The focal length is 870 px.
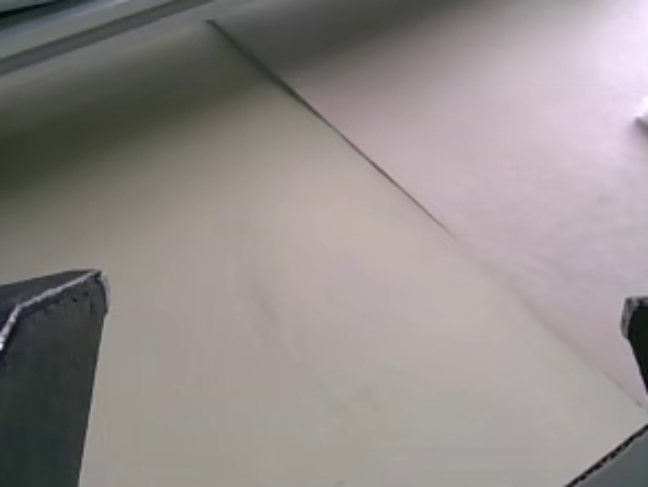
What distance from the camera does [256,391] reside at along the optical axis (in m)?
0.28

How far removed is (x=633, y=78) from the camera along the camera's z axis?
17.75 inches

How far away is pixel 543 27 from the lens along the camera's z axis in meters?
0.48

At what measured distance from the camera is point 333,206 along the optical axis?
0.35 meters

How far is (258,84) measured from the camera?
15.94 inches

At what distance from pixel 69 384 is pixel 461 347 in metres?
0.22

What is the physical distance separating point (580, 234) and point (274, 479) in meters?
0.17

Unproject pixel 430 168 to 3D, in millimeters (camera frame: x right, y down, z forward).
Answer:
(45, -32, 373)

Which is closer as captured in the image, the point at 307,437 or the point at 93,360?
the point at 93,360

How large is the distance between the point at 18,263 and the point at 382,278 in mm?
130

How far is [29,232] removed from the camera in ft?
1.03

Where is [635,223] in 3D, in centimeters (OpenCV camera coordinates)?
(12.8, -0.8, 36.1)

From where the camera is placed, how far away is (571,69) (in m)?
0.45

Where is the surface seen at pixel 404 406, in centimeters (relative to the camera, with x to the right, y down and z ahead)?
(2.6, 5.2, 27.6)

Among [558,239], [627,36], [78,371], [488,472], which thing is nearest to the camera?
[78,371]

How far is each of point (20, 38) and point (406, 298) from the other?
15.8cm

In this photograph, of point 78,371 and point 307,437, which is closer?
point 78,371

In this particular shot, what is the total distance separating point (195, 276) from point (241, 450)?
0.248 feet

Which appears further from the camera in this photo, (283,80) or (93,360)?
(283,80)

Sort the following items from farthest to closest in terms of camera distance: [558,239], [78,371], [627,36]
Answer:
1. [627,36]
2. [558,239]
3. [78,371]

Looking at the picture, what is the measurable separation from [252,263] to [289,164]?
0.06 metres

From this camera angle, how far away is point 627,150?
1.317ft

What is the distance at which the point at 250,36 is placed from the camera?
1.415ft
